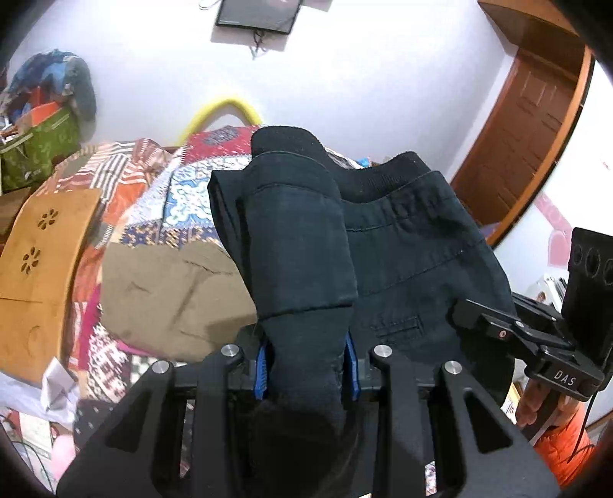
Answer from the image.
Camera-to-spot at pixel <493, 315> range?

Estimated at 10.8 cm.

How far does the spot at pixel <393, 213> sit from the spot at pixel <468, 317>?

Around 8.8 cm.

Can you measure the spot at pixel <449, 156> to the spot at pixel <232, 309>?

Just about 238.4 cm.

As seen in the photo, which lies farther from the camera: the spot at pixel <449, 156> or the spot at pixel <393, 213>?

The spot at pixel <449, 156> is the farther one.

Which is nearer to the camera, would you say: the spot at pixel <225, 122> or the spot at pixel <475, 192>?

It looks like the spot at pixel <225, 122> is nearer.

In this picture, how far from the camera is the spot at pixel <468, 317>?

The depth is 11.7 cm.

Work out how far the spot at pixel <232, 309> is from the camera's viewpoint.

Roughly 30.0 cm from the viewpoint.

Give me the direct distance from the spot at pixel <493, 315> to the spot at pixel <225, 122>.

About 147.6 cm apart.

